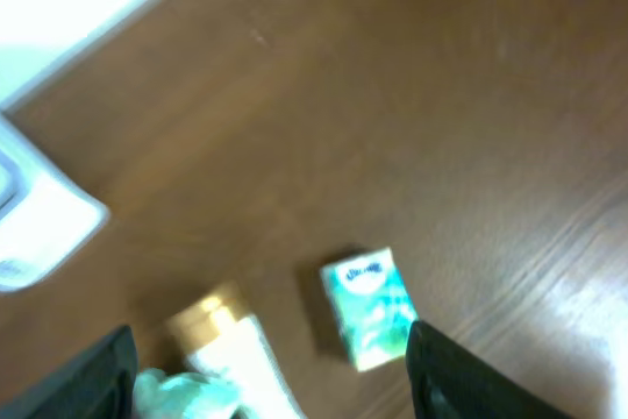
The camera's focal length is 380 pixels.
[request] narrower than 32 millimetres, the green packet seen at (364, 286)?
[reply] no
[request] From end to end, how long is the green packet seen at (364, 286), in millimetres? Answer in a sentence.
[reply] Along its longest axis, the green packet seen at (364, 286) measures 75 millimetres.
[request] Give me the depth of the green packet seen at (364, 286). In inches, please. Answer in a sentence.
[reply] The distance from the camera to the green packet seen at (364, 286) is 10.6 inches.
